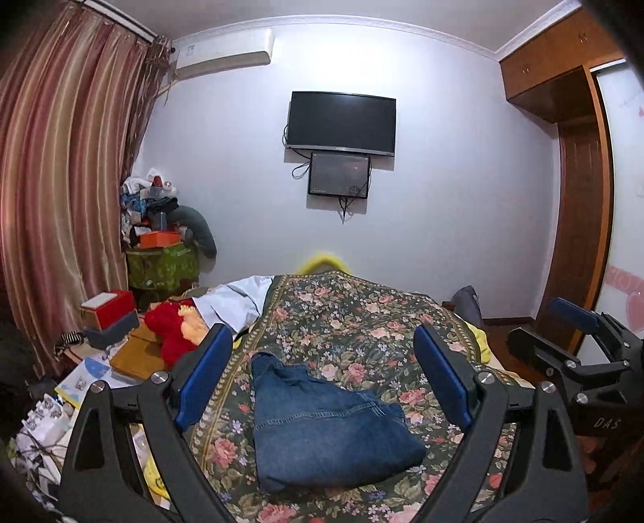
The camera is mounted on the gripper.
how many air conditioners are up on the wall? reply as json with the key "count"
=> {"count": 1}
Say the depth of the jeans at pixel x=322, y=427. In m, please.
=> 0.34
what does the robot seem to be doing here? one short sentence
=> it seems to be folding a pair of jeans on the bed.
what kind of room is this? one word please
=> bedroom
What distance is the surface at x=492, y=258 from the camera at? In m, please.
=> 1.73
